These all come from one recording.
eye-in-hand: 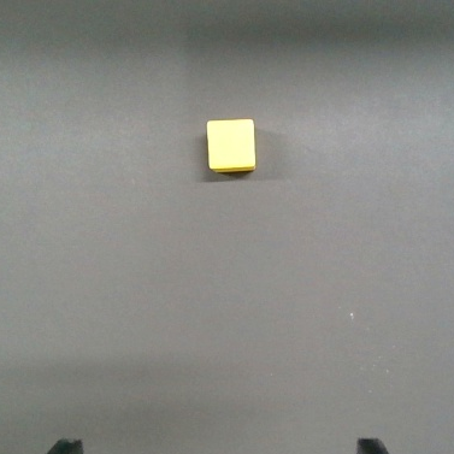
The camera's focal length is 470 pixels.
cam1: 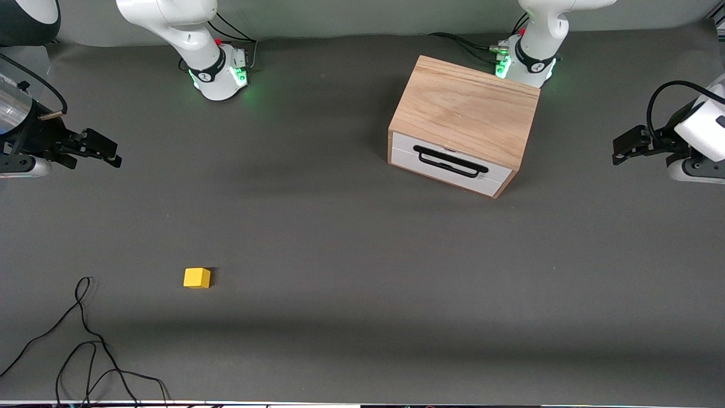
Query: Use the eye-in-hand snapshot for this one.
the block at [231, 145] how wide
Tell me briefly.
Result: 2.1 in or so.
